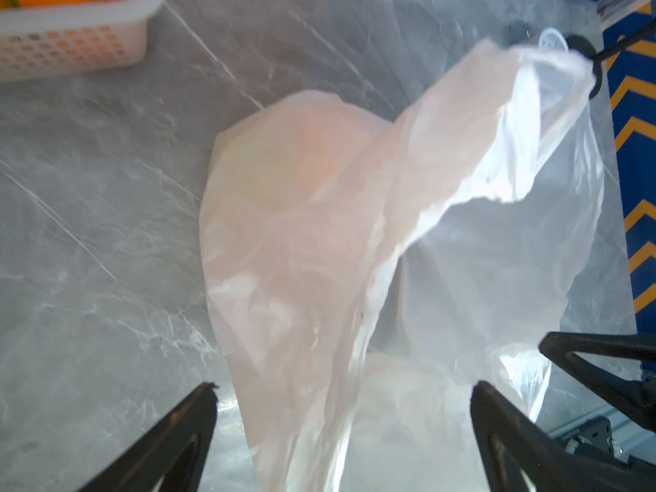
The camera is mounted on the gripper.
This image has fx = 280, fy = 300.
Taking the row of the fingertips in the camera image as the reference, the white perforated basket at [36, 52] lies above it.
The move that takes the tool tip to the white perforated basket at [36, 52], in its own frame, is 24 cm to the left, 12 cm up and 20 cm forward.
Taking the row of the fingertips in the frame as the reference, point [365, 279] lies above it.
